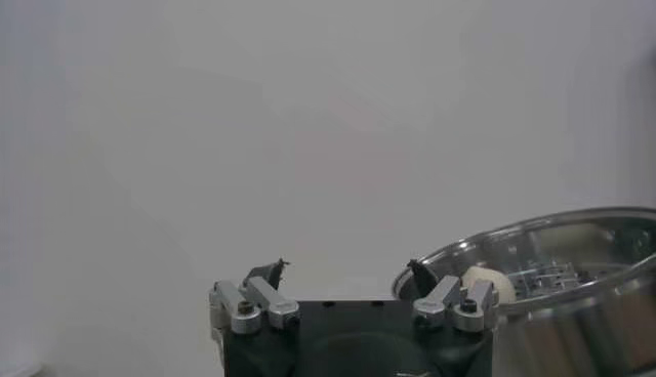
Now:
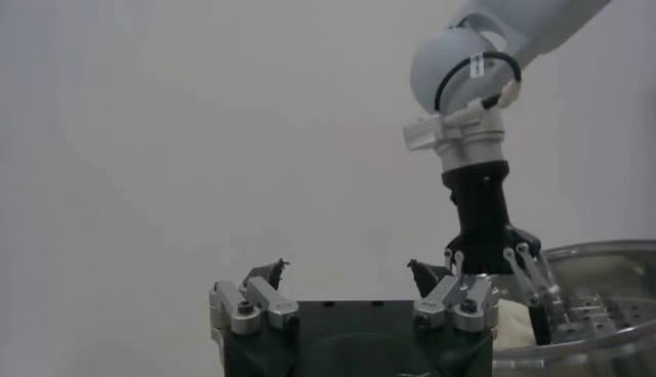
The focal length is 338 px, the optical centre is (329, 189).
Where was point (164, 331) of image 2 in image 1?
[150, 307]
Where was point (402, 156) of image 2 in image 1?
[386, 132]
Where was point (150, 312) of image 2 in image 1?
[134, 289]
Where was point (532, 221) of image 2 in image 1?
[512, 197]
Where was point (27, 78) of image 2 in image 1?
out of view
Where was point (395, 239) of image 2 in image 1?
[378, 214]
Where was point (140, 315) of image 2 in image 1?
[125, 291]
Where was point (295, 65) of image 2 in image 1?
[278, 39]
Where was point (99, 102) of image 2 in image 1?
[75, 76]
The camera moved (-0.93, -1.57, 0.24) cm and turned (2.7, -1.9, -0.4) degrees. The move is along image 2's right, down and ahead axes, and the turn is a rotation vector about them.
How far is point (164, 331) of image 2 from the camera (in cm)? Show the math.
Same point in image 1: (150, 307)
Lens distortion: small
Corrected for the turn = (150, 307) rotated by (-2.7, 1.9, 0.4) degrees = (160, 322)
Shift in y = 322 - 331 = -9 px, too small to triangulate
Estimated depth ~ 62.6 cm
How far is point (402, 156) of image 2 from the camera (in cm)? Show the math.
Same point in image 1: (386, 132)
Lens distortion: small
Corrected for the turn = (386, 132) rotated by (-2.7, 1.9, 0.4) degrees = (398, 148)
Shift in y = 148 - 156 = -8 px, too small to triangulate
Estimated depth ~ 70.6 cm
